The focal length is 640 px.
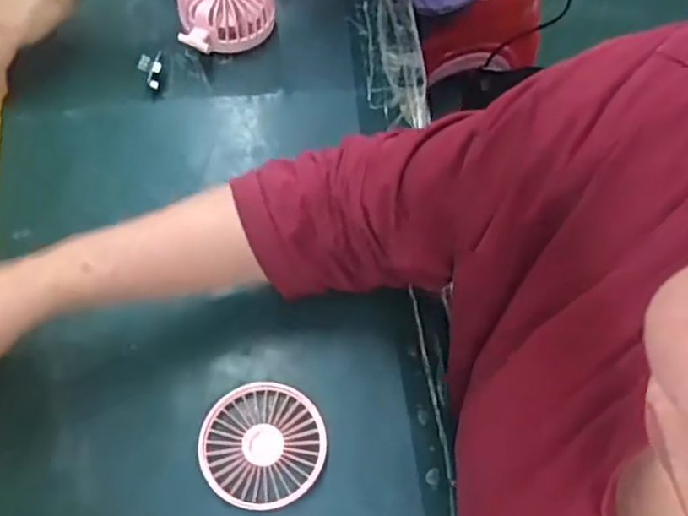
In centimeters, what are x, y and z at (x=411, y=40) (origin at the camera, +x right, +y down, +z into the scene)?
(6.7, -21.3, 64.4)

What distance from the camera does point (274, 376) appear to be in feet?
1.602

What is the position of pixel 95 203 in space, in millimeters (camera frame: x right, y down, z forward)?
(-212, -46, 555)

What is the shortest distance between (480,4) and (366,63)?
50.2cm

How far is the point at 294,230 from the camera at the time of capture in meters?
0.422

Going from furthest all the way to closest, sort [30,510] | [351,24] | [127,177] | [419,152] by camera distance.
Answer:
[351,24]
[127,177]
[30,510]
[419,152]

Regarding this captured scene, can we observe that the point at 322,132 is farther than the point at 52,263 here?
Yes

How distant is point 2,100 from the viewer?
1.923 ft

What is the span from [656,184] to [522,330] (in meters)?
0.101

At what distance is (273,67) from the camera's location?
61.9cm

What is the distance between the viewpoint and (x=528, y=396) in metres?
0.308

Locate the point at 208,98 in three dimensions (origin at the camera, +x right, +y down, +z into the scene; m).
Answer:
(-0.125, -0.146, 0.604)

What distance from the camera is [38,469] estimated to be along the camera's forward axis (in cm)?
45.1

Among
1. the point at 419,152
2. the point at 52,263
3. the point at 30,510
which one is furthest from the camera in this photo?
the point at 30,510

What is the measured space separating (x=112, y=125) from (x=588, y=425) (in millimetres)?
492

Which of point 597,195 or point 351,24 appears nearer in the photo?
point 597,195

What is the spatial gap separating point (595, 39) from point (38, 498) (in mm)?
1568

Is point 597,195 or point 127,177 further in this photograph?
point 127,177

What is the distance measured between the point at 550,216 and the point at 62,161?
453mm

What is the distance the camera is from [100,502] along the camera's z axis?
1.459ft

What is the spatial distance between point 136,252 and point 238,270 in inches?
2.68

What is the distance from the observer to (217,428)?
46.6 cm

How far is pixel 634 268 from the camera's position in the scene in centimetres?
24.9
